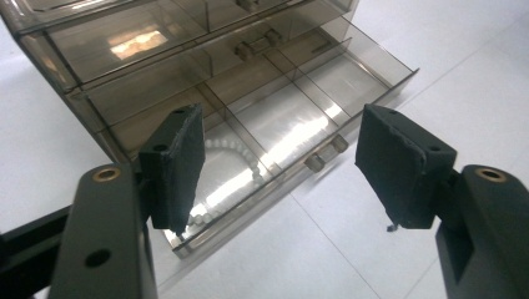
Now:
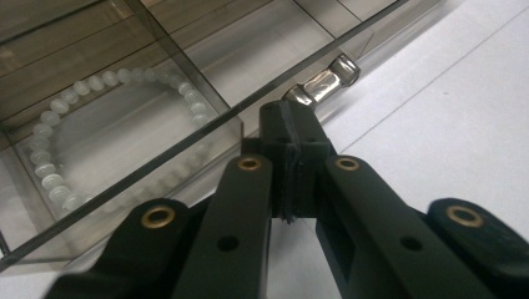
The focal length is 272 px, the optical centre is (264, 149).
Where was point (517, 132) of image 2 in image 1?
hidden
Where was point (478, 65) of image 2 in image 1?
hidden
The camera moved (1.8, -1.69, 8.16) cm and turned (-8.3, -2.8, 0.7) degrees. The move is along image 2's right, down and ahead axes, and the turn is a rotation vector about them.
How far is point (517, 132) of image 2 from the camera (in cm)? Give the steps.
Same point in image 1: hidden, so can't triangulate
Depth ≈ 12.2 cm
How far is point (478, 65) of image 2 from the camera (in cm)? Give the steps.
Same point in image 1: hidden, so can't triangulate
Depth ≈ 13.6 cm
